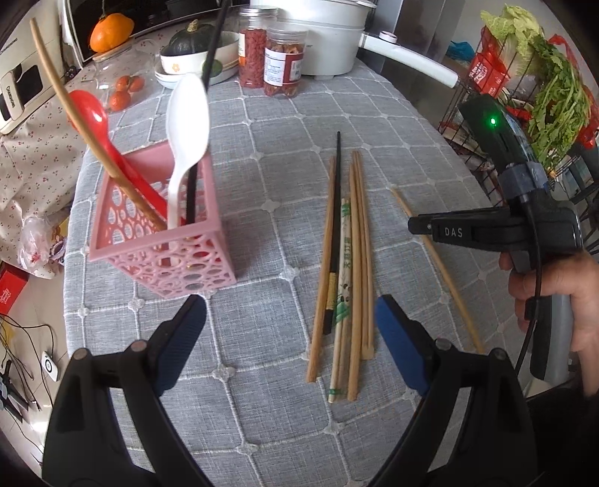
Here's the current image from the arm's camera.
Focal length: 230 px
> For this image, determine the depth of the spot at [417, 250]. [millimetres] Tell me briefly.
Its depth is about 213 mm.
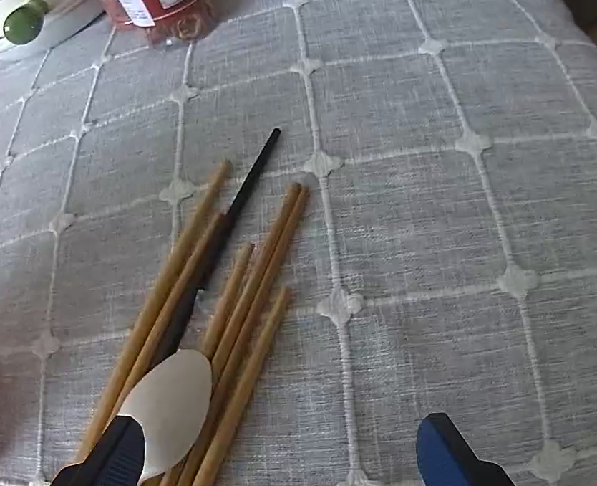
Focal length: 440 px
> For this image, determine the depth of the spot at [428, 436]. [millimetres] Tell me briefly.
Its depth is about 102 mm.
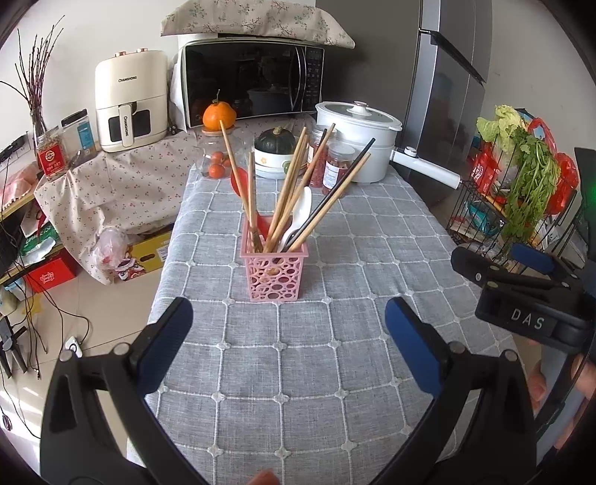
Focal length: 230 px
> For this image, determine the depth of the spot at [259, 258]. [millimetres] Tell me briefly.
Its depth is about 257 mm.
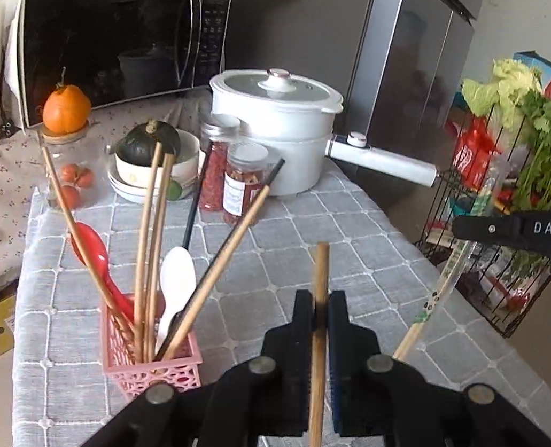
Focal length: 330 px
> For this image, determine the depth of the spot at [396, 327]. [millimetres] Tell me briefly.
Its depth is about 378 mm.
